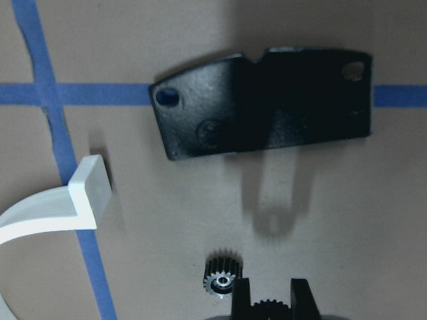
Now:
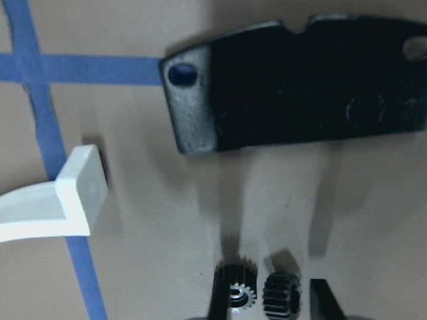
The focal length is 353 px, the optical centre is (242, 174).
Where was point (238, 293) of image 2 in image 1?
[226, 281]
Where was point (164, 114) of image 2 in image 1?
[156, 128]
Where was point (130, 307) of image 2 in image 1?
[133, 296]
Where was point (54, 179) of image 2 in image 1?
[67, 184]
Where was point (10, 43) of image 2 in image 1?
[32, 75]
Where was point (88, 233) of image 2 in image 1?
[95, 227]
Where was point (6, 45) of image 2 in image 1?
[29, 77]
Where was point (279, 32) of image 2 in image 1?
[242, 62]
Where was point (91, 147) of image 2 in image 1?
[97, 157]
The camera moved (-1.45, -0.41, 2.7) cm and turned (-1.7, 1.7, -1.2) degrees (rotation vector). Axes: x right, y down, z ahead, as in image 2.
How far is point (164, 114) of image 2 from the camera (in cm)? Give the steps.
Same point in image 1: (156, 128)
Lens distortion: small
Without the rotation = (156, 128) rotated by (1.7, -1.7, 1.2) degrees = (146, 115)
Shift in x = 146 − 164 = -18 px
Pixels from centre = 146 − 242 = -96 px
Depth = (focal length × move right − pixels from centre × move ahead) ÷ shift = (353 × (-1.45) − (-96) × 2.7) ÷ (-18) = (-511.85 − (-259.2)) ÷ (-18) = -252.65 ÷ (-18) = 14.0 cm
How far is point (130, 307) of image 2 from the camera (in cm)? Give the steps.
Same point in image 1: (133, 296)
Lens distortion: small
Without the rotation = (133, 296) rotated by (1.7, -1.7, 1.2) degrees = (120, 283)
Shift in y = 283 − 307 = -24 px
Pixels from centre = 283 − 174 = 109 px
Depth = (focal length × move down − pixels from centre × move ahead) ÷ shift = (353 × (-0.41) − 109 × 2.7) ÷ (-24) = (-144.73 − 294.3) ÷ (-24) = -439.03 ÷ (-24) = 18.3 cm
